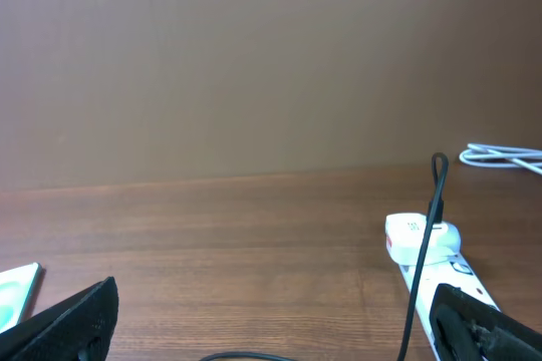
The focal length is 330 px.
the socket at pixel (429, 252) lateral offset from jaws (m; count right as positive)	0.153
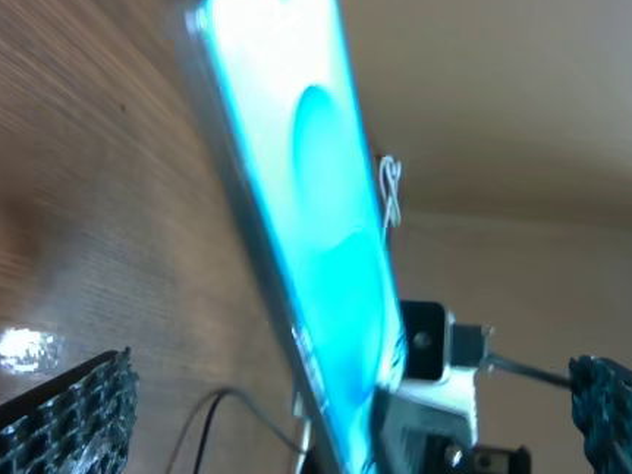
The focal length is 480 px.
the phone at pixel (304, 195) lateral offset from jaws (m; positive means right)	-0.014
